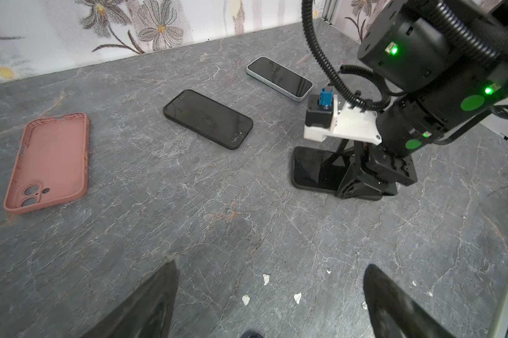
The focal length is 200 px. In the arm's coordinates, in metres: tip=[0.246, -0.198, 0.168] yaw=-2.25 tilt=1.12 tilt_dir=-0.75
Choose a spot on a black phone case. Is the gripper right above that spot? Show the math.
Black phone case: at (234, 147)
Spot straight below the gripper: (249, 299)
Offset right in the image ≈ -0.037 m
Offset up in the image ≈ 0.196 m
Image right, in the arm's axes = (cos(yaw), sin(yaw)) = (cos(-2.25), sin(-2.25)) = (-0.628, -0.778)
Image up, in the arm's axes = (-sin(yaw), cos(yaw)) = (0.778, -0.628)
Move = offset right × image right + offset up × image up = -0.037 × (-0.628, -0.778) + 0.196 × (0.778, -0.628) = (0.176, -0.094) m
Target = tip + move = (0.246, -0.198) + (0.176, -0.094) = (0.422, -0.292) m
Length of the move = √(0.176² + (-0.094)²) = 0.200 m
Lined up (within 0.02 m)? 0.200 ≥ 0.02, so no
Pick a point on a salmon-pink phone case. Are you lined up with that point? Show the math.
Salmon-pink phone case: at (49, 177)
Spot straight below the gripper: (249, 299)
Offset right in the image ≈ -0.273 m
Offset up in the image ≈ 0.124 m
Image right, in the arm's axes = (cos(yaw), sin(yaw)) = (cos(-2.25), sin(-2.25)) = (-0.628, -0.778)
Image up, in the arm's axes = (-sin(yaw), cos(yaw)) = (0.778, -0.628)
Move = offset right × image right + offset up × image up = -0.273 × (-0.628, -0.778) + 0.124 × (0.778, -0.628) = (0.268, 0.135) m
Target = tip + move = (0.246, -0.198) + (0.268, 0.135) = (0.514, -0.063) m
Length of the move = √(0.268² + 0.135²) = 0.300 m
Lined up (within 0.02 m)? 0.300 ≥ 0.02, so no
